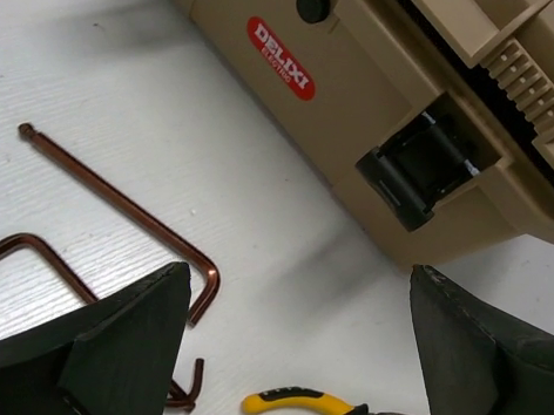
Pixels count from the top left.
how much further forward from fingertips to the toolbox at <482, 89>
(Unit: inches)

roughly 5.8 inches

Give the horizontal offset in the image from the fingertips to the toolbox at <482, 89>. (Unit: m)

right 0.103 meters

